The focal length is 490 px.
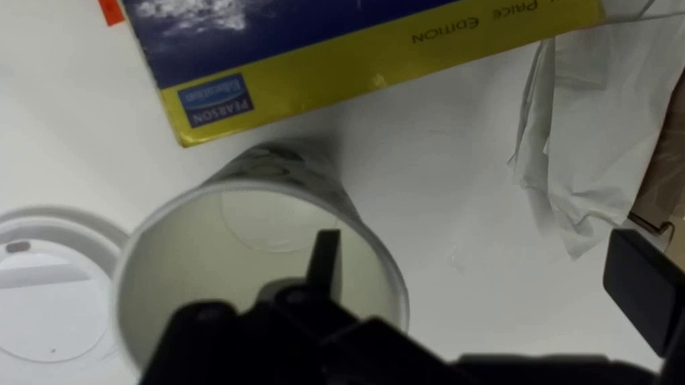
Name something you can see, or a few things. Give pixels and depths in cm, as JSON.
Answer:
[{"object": "round white plastic lid", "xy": [43, 305], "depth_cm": 25.5}]

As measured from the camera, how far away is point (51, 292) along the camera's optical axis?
0.25 metres

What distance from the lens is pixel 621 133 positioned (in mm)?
237

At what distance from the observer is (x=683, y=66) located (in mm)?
229

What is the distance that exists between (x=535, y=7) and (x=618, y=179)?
10.9 cm

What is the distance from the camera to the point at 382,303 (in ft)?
0.55

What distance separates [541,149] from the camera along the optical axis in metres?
0.25

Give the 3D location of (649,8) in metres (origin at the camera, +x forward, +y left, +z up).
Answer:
(0.220, -0.143, 0.086)

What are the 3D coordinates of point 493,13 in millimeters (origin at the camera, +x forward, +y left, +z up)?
(191, -60, 71)

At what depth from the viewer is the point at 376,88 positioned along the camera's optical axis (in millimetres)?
199

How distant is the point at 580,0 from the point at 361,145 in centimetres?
11.9

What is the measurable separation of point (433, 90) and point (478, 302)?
133 mm

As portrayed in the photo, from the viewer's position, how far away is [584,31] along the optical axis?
0.22m

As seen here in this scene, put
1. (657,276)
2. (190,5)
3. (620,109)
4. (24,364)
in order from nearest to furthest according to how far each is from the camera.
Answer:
(657,276) < (190,5) < (620,109) < (24,364)

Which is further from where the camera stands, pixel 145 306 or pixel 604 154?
pixel 604 154

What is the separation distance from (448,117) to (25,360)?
0.25 metres

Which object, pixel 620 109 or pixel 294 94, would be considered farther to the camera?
pixel 620 109

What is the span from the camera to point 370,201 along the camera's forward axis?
0.872 ft
